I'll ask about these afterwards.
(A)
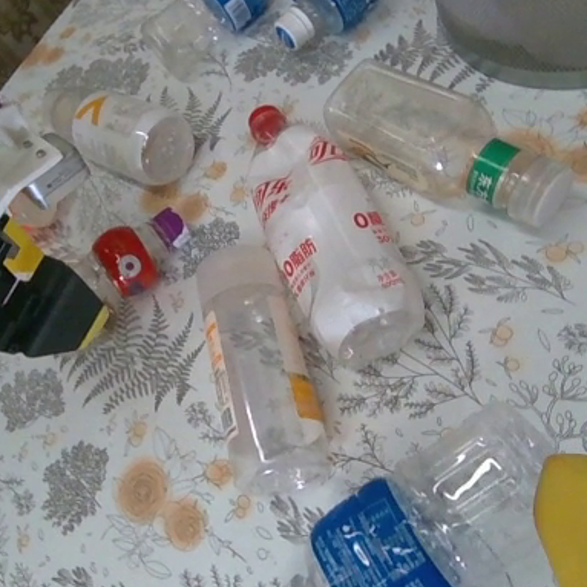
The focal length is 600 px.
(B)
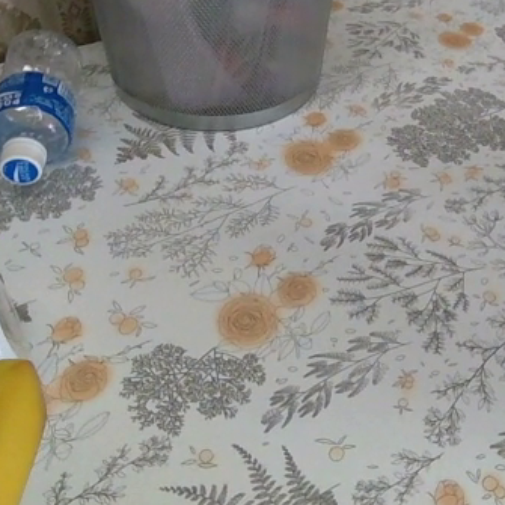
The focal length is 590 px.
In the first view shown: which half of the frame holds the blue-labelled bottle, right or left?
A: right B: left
A
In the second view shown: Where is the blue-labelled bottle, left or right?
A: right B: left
B
